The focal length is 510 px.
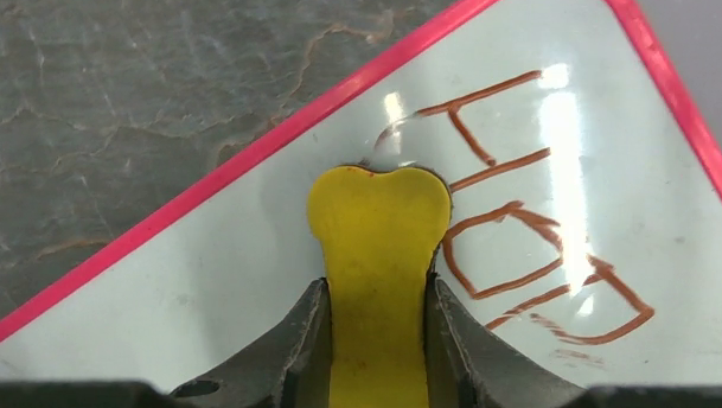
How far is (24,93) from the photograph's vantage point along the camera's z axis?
250 mm

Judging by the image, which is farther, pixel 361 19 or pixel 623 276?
pixel 361 19

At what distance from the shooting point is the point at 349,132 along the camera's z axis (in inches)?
5.78

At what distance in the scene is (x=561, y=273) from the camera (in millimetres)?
145

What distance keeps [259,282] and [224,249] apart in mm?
14

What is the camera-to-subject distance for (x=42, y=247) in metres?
0.237

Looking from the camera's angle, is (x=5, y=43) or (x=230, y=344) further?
(x=5, y=43)

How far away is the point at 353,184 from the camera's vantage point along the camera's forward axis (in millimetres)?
138

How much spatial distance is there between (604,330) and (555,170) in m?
0.050

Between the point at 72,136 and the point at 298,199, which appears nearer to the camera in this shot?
the point at 298,199

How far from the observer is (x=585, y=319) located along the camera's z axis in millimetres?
147

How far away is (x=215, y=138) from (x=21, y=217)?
98 mm

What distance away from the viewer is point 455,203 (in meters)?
0.147

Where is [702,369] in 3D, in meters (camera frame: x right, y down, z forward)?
(0.101, 0.049, 0.143)

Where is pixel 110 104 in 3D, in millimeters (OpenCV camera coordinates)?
(-125, -49, 266)

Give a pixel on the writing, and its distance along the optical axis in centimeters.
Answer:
(526, 255), 14.6 centimeters

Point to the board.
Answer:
(183, 291)

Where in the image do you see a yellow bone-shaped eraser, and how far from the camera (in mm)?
(378, 243), 137 mm

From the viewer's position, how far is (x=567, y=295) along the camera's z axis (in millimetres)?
146

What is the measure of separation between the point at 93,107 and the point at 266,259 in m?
0.162
